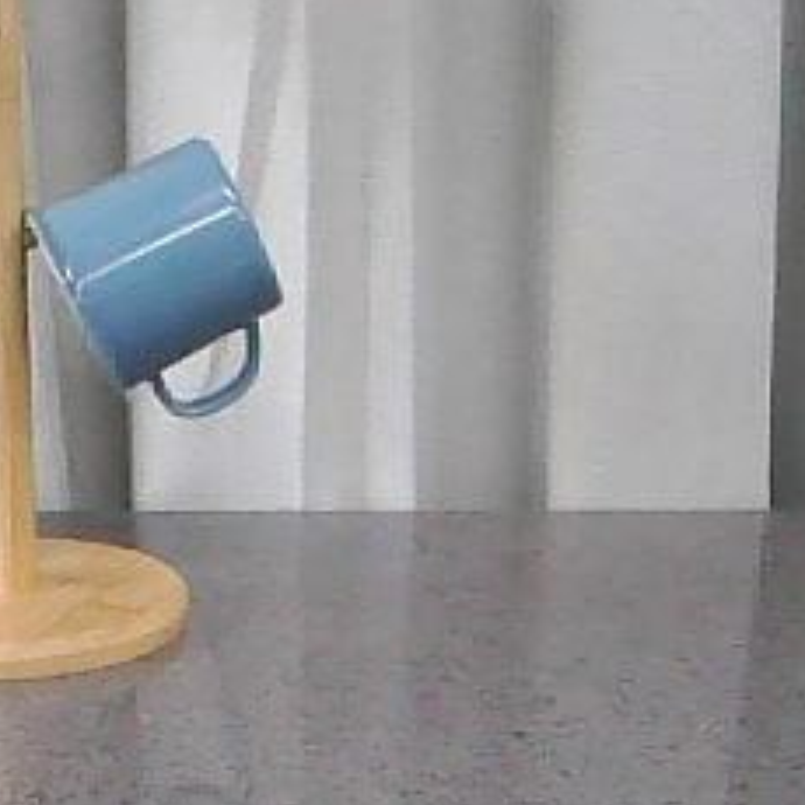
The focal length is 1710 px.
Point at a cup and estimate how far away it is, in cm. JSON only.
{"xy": [159, 260], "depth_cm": 55.8}
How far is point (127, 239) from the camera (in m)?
0.558
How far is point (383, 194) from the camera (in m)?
0.716
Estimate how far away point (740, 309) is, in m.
0.713
